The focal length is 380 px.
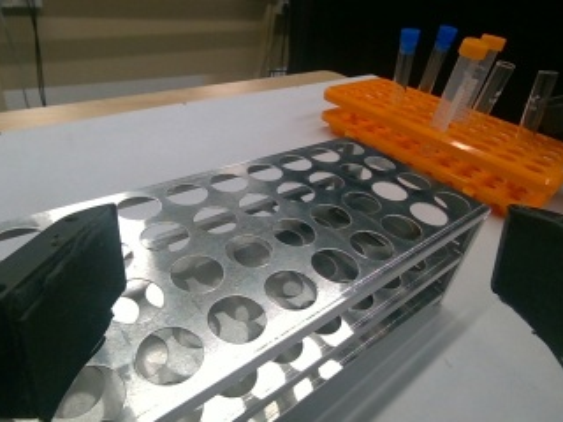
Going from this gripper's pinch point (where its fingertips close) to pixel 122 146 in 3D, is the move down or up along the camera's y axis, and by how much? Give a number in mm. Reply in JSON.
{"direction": "up", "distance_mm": 63}

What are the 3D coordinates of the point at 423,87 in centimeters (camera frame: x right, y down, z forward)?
(15.2, -13.3, 41.6)

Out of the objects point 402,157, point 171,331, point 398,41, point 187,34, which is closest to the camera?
point 171,331

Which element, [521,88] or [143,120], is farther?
[521,88]

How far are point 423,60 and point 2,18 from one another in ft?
4.489

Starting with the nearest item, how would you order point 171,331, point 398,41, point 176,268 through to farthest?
point 171,331, point 176,268, point 398,41

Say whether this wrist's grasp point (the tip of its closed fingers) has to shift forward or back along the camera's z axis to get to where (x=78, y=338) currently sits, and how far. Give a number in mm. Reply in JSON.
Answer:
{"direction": "back", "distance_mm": 43}

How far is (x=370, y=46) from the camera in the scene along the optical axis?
4.614 ft

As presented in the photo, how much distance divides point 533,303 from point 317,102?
1.594 feet

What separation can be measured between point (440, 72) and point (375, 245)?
4.116 feet

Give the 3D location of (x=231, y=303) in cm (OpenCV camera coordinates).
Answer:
(-1.7, 3.1, 12.7)

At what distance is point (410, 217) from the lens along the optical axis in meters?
0.186

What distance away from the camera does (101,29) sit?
4.622ft

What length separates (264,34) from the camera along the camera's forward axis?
1.842 m

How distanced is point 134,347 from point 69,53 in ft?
5.270

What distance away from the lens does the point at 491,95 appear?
0.350 meters

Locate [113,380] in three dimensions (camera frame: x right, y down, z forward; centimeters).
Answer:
(-4.5, 4.5, 9.9)

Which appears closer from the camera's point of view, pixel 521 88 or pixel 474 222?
pixel 474 222

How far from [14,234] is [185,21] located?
1698 mm

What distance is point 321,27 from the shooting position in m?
1.467

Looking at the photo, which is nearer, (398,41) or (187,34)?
(398,41)

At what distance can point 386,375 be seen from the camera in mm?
198

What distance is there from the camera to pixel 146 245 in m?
0.144

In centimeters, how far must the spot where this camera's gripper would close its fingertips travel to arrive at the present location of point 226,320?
4.2

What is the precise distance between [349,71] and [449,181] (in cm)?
126.1

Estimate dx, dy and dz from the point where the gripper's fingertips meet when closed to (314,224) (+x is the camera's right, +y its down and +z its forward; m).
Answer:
(0.009, 0.004, 0.057)

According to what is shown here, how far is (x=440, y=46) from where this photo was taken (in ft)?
1.243
